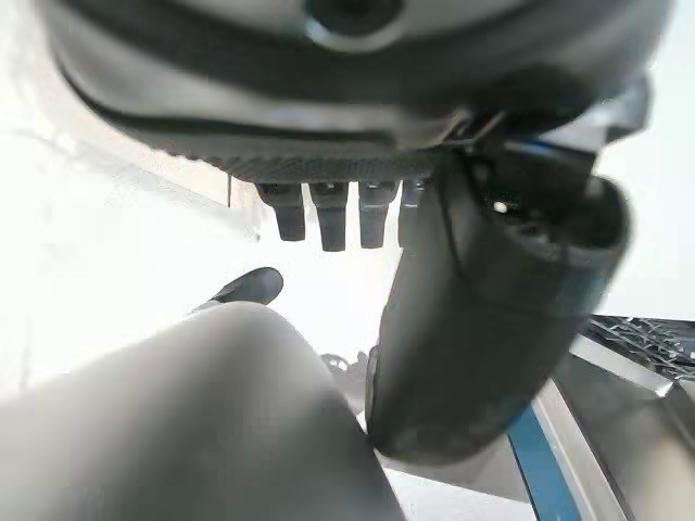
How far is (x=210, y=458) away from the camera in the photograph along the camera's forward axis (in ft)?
0.213

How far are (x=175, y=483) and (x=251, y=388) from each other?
2.5cm

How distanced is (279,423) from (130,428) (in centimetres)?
2.8

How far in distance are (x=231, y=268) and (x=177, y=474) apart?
0.615 meters

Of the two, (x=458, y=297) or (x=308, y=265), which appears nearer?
(x=458, y=297)

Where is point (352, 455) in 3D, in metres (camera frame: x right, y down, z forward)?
(-0.003, 0.043, 0.079)

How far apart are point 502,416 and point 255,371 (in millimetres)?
60

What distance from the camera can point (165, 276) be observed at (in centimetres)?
60.7

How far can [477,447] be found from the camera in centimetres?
6.9

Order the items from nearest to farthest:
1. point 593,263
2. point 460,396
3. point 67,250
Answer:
point 593,263 < point 460,396 < point 67,250

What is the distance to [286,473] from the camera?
0.067 meters

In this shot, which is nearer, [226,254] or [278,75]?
[278,75]

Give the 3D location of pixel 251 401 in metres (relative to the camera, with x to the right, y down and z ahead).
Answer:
(-0.027, 0.030, 0.079)

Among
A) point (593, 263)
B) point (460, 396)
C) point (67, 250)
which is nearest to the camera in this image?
point (593, 263)

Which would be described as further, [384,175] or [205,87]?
[384,175]

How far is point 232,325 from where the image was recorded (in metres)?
0.106

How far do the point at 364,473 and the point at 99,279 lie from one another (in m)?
0.676

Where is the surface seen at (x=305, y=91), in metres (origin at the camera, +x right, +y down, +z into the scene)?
(-0.008, -0.026, 0.047)

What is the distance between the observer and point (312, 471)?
0.070m

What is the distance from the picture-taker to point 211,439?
2.65 inches

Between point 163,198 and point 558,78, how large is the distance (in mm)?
679

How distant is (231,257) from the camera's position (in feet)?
2.083

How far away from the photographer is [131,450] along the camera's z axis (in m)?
0.061
